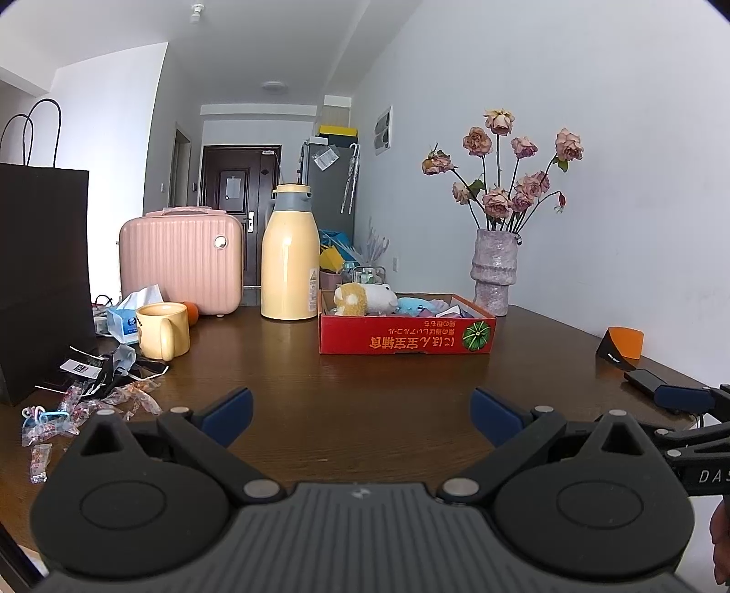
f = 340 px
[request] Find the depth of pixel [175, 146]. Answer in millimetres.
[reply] 3318 mm
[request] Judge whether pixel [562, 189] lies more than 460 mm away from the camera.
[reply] yes
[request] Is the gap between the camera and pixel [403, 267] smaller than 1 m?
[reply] no
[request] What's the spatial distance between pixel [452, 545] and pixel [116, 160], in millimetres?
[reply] 3311 mm
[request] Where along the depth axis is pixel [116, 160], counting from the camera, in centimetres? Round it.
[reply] 219 cm
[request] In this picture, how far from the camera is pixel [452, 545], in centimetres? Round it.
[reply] 4 cm
